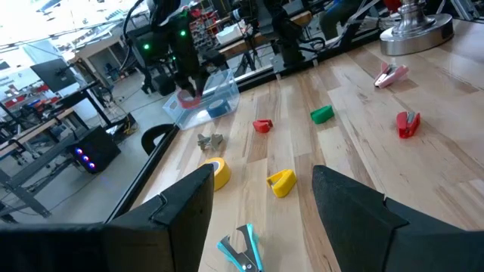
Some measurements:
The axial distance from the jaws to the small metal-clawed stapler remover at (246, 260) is 10 cm.
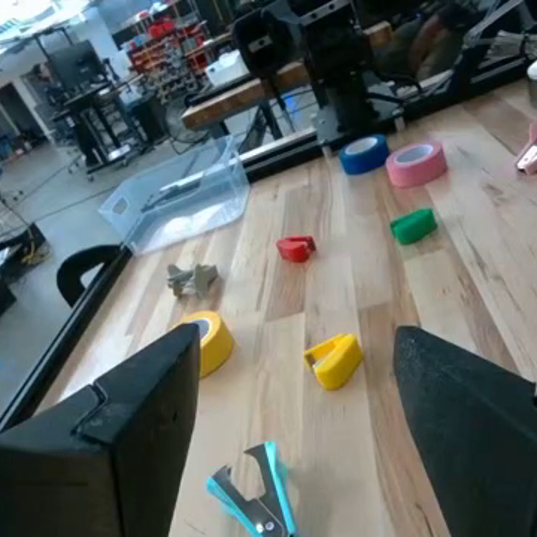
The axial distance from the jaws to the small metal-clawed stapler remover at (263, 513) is 10 cm.
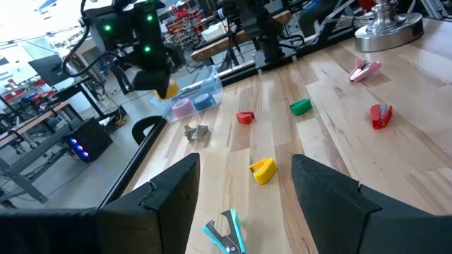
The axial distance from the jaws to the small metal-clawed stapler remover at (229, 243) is 10 cm.
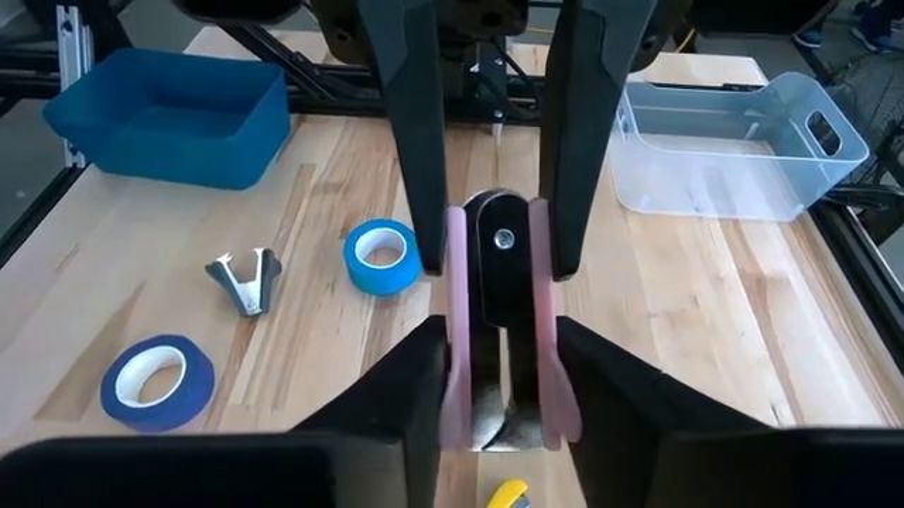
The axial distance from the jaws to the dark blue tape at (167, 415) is 14 cm.
